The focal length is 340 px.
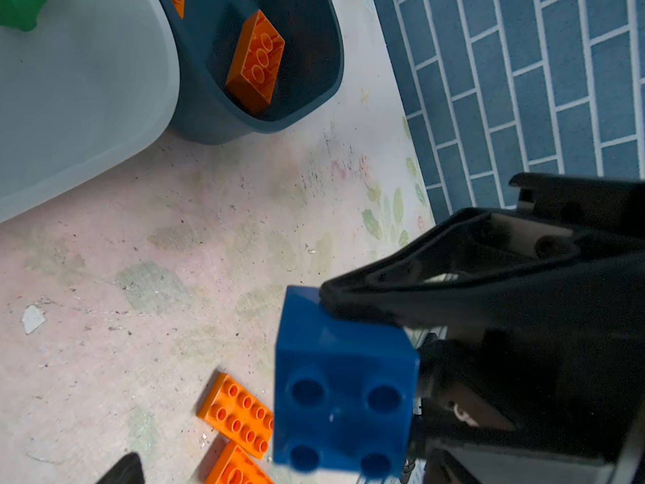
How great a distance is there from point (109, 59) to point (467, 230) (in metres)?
0.190

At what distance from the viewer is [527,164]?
59.3cm

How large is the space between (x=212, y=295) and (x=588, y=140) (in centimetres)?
57.5

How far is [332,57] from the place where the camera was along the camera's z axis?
0.284 m

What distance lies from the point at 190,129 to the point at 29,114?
0.084 meters

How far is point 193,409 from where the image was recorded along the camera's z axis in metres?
0.216

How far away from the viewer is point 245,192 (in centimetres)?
27.6

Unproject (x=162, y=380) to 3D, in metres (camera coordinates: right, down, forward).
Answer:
(-0.102, 0.082, 0.201)

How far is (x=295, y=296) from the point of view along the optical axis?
0.100 m

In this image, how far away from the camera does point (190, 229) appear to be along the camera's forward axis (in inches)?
9.10

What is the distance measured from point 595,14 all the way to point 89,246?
61.6cm

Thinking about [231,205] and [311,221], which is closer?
[231,205]

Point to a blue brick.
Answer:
(340, 394)

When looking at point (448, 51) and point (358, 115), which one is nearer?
point (358, 115)

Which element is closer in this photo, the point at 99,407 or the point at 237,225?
the point at 99,407

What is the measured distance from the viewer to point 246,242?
27.0cm

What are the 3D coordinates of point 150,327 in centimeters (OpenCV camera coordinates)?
(-10.8, 5.0, 19.9)

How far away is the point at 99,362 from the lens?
174 mm
